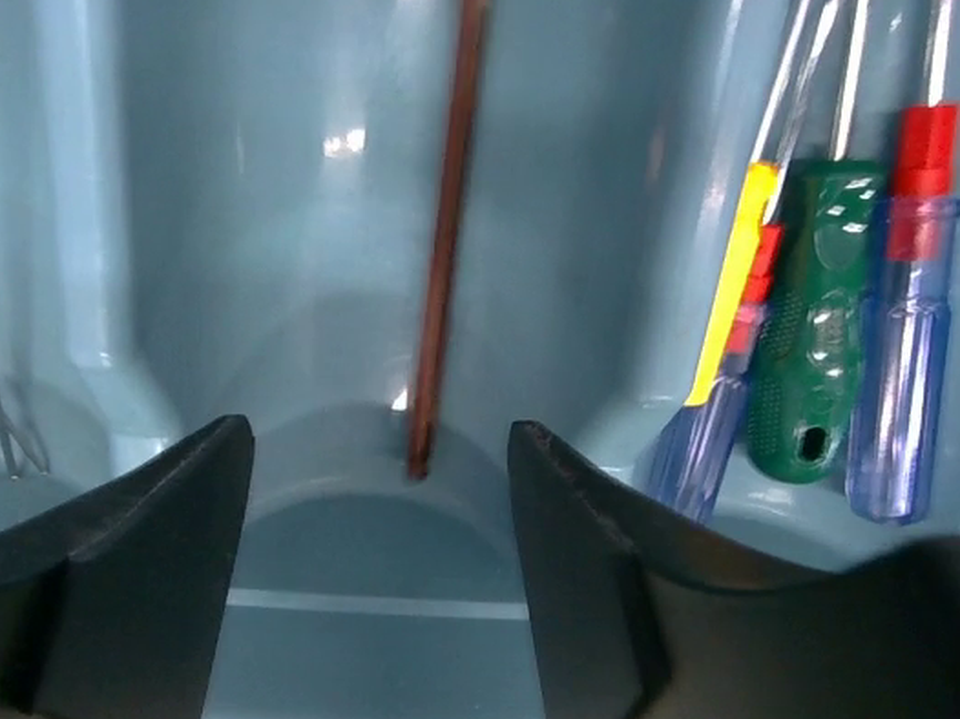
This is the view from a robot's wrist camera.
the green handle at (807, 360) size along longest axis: 94 millimetres
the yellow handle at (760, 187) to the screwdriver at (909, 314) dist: 56 millimetres
